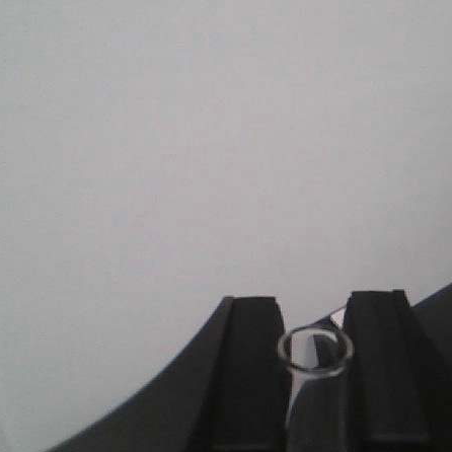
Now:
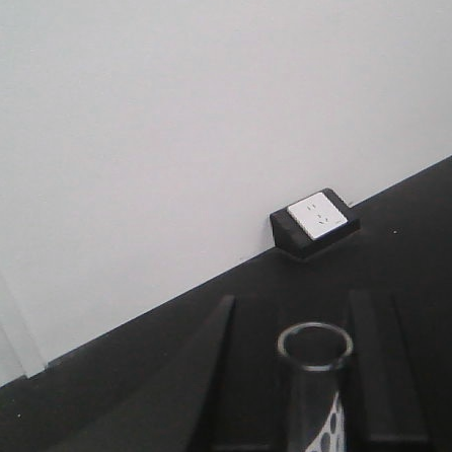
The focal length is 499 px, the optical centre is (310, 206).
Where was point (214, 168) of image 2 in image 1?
[247, 270]
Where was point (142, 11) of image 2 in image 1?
[171, 99]
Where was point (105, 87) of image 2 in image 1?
[128, 181]
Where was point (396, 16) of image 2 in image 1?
[436, 104]
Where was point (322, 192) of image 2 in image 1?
hidden
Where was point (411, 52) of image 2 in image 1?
out of view
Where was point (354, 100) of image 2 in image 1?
[397, 191]
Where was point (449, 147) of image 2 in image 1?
out of view
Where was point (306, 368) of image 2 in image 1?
moved
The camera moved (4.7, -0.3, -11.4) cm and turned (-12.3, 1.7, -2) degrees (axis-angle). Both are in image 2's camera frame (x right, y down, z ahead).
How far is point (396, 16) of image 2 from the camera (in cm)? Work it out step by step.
Same point in image 1: (436, 104)
Lens distortion: small
With the camera's turn undone = (436, 104) rotated by (12.3, -1.7, 2) degrees = (434, -9)
Shift in x = 434 - 396 = 38 px
Pixels from centre = 434 - 310 = 124 px
Depth = (focal length * move right - pixels from centre * move ahead) / shift = (499 * 4.7 - 124 * (-11.4)) / 38 = (2345.3 - (-1413.6)) / 38 = 3758.9 / 38 = 98.9 cm
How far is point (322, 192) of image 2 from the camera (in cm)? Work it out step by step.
Same point in image 1: hidden, so can't triangulate
Depth: about 96.9 cm
